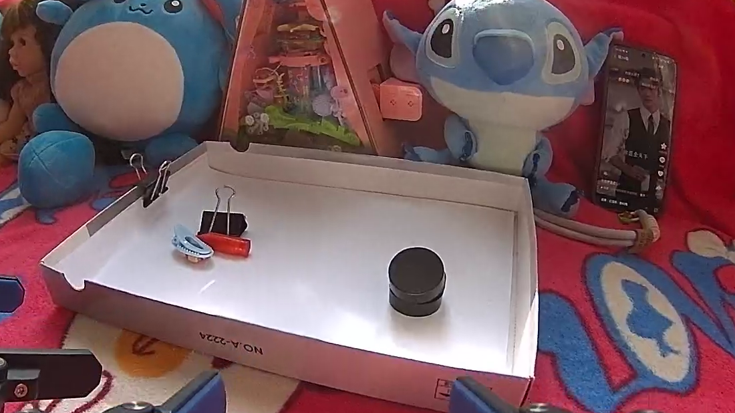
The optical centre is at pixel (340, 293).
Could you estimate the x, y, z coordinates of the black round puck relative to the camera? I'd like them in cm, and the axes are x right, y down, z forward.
(4.5, 0.7, 29.6)
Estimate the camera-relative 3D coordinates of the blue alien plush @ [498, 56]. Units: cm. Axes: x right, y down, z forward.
(12.0, -15.5, 34.5)
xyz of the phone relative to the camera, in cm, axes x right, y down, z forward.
(27.6, -8.2, 41.2)
